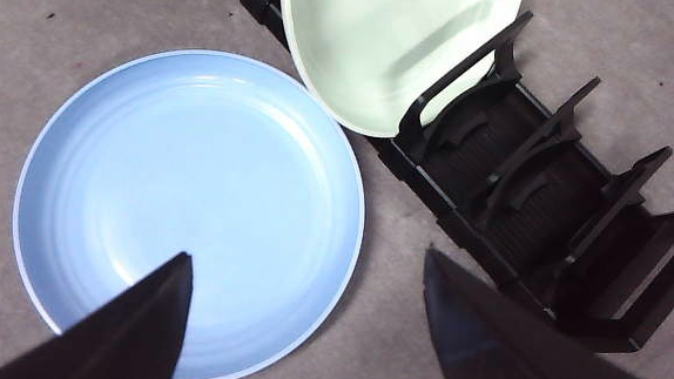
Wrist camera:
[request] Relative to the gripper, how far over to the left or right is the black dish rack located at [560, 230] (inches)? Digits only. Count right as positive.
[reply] 6.6
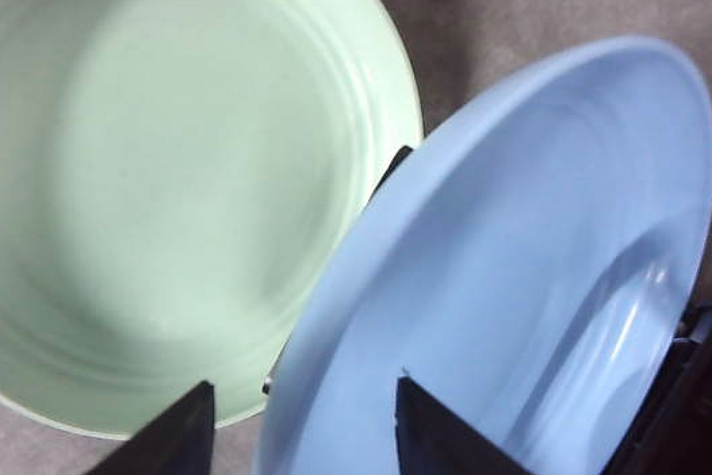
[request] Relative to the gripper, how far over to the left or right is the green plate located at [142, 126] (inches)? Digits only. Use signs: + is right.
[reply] -2.3
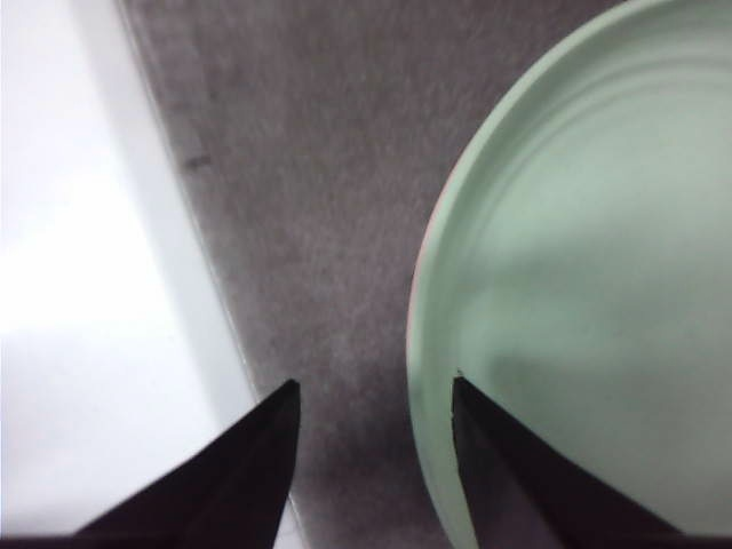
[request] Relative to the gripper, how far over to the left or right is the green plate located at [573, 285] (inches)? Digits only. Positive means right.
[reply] 2.6
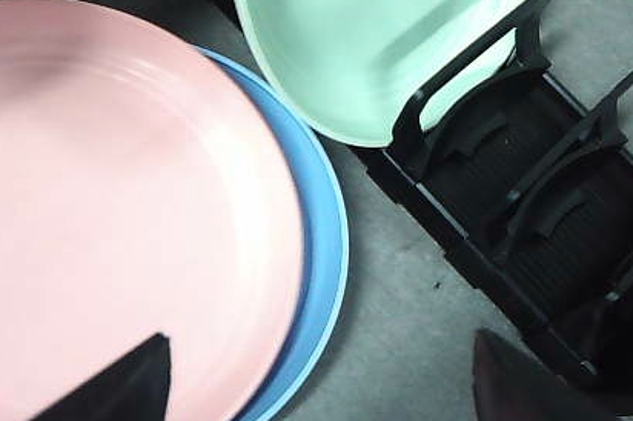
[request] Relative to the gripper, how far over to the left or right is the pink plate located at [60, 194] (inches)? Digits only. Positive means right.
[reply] -4.7
